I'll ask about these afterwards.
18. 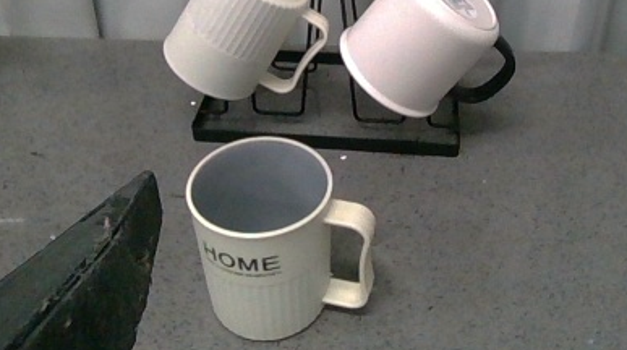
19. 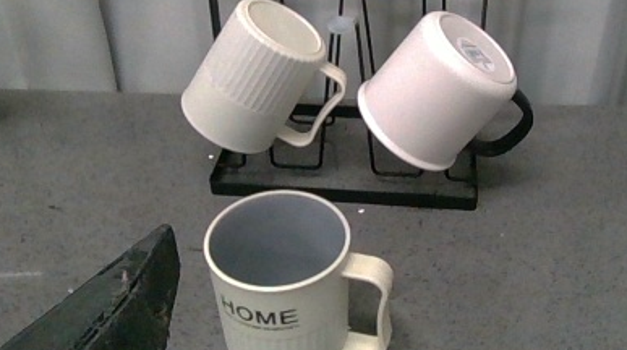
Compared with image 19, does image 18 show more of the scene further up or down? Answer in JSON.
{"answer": "down"}
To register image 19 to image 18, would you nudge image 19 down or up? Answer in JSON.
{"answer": "up"}
